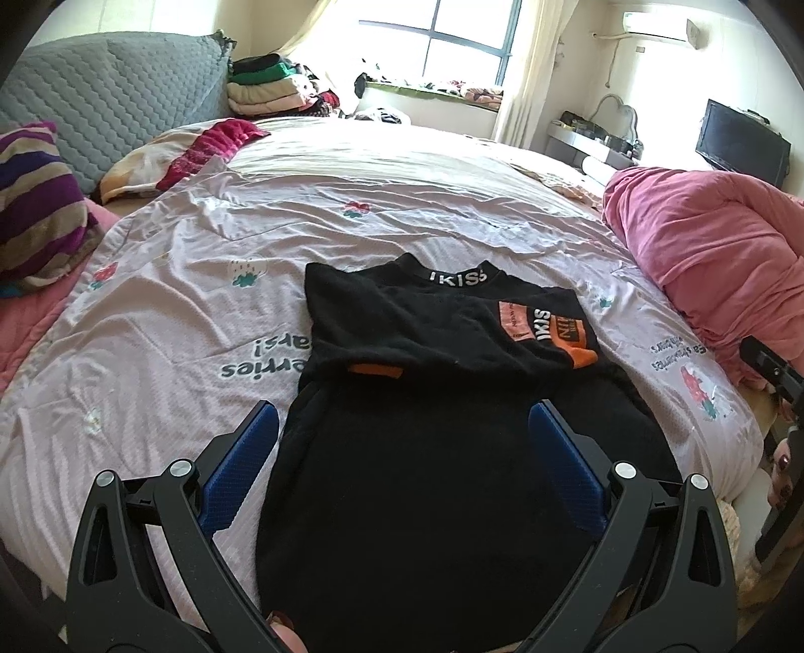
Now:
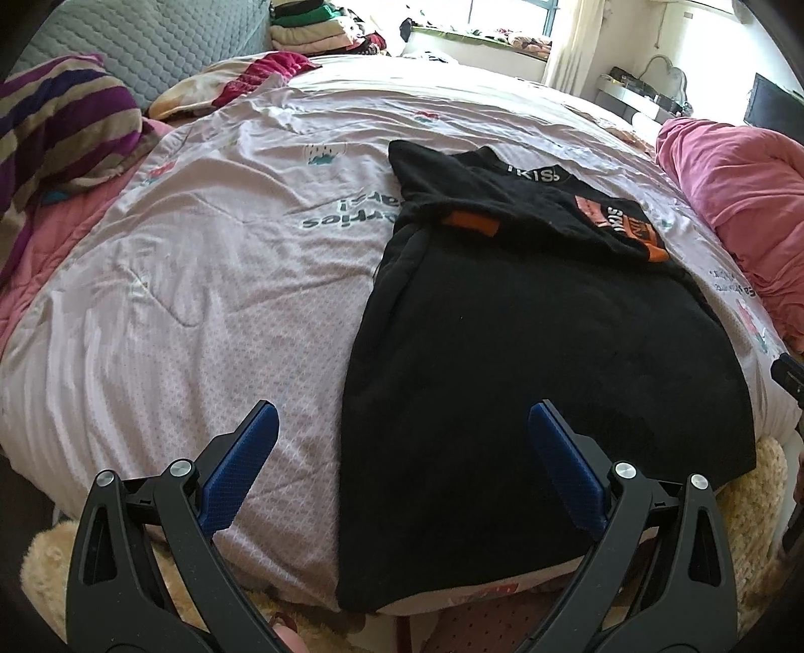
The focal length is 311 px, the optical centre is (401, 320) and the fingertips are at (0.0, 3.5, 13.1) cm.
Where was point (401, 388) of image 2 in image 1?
[299, 551]
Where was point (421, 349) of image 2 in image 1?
[314, 518]
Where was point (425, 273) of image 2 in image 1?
[321, 443]
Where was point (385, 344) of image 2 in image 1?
[285, 514]
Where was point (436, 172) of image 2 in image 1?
[347, 305]
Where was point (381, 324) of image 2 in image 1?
[281, 497]
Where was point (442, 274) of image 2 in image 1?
[337, 440]
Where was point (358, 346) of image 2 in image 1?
[263, 515]
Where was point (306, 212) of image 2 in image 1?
[226, 354]
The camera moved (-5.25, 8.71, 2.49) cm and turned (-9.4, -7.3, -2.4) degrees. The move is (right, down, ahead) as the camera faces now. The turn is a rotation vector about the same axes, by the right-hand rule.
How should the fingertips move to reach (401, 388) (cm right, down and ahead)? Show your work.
In image 1: (299, 551)
Lens distortion: too large to triangulate
Depth: about 16.5 cm
Right of the camera = (x - centre x) * depth / focal length = (401 - 401) * 16.5 / 311 = 0.0 cm
Down from the camera = (y - centre y) * depth / focal length = (388 - 320) * 16.5 / 311 = 3.6 cm
Offset = (right, down, depth) - fingertips = (0.0, 3.6, 16.5) - (0.0, 3.5, 13.1) = (0.0, 0.1, 3.4) cm
Between the fingers? no
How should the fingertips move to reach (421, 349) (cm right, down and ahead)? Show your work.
In image 1: (314, 518)
Lens distortion: too large to triangulate
Depth: about 18.2 cm
Right of the camera = (x - centre x) * depth / focal length = (421 - 401) * 18.2 / 311 = 1.2 cm
Down from the camera = (y - centre y) * depth / focal length = (349 - 320) * 18.2 / 311 = 1.7 cm
Offset = (right, down, depth) - fingertips = (1.2, 1.7, 18.2) - (0.0, 3.5, 13.1) = (1.2, -1.8, 5.1) cm
Between the fingers? no
